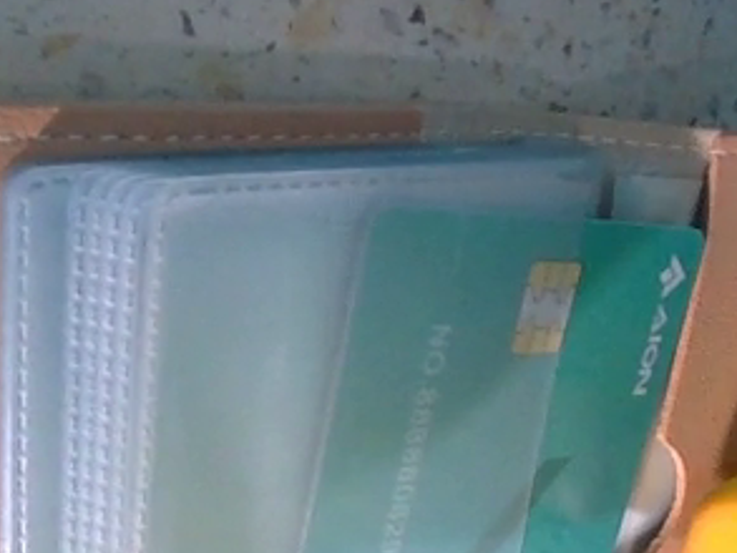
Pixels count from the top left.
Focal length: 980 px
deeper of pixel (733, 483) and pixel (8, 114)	pixel (733, 483)
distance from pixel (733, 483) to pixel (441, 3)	0.078 m
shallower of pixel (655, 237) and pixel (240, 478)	pixel (240, 478)
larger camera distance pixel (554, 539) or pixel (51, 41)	pixel (554, 539)
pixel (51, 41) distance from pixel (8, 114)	0.010 m
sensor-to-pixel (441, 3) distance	0.109 m
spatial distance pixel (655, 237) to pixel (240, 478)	0.059 m
